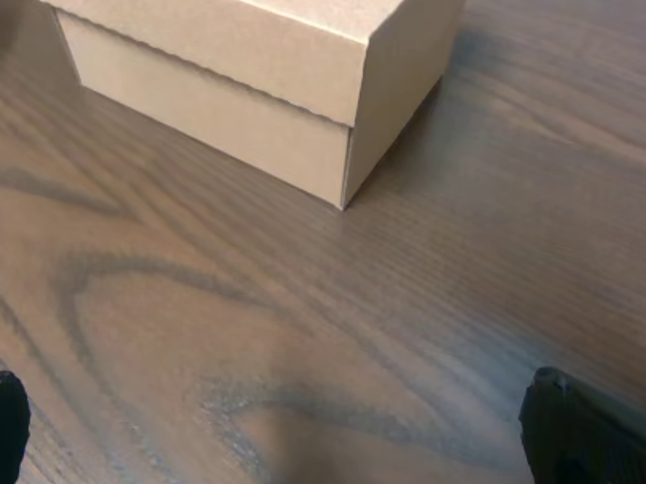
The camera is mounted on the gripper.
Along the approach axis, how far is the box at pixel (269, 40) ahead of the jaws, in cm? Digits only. 14.2
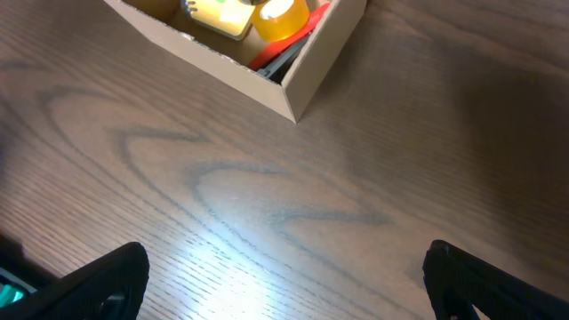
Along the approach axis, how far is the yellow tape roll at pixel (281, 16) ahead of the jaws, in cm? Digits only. 21.6
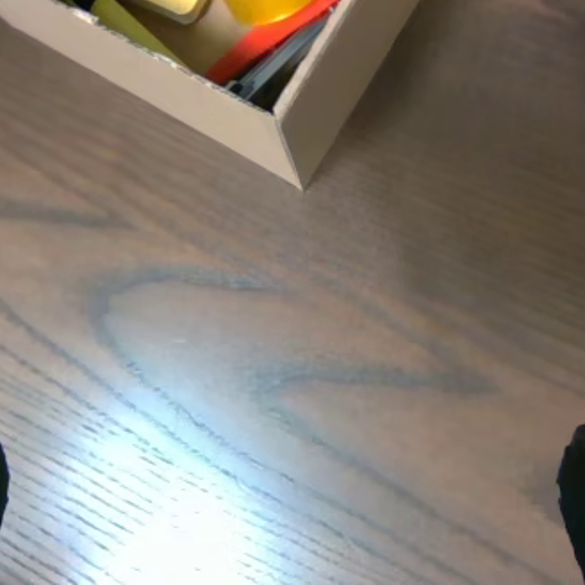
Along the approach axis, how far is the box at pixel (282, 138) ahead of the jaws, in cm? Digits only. 13.7
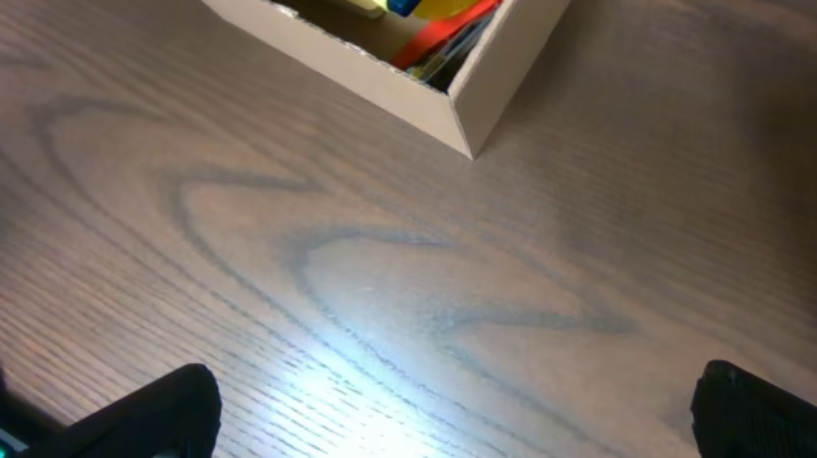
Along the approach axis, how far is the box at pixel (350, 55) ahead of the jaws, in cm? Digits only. 14.7
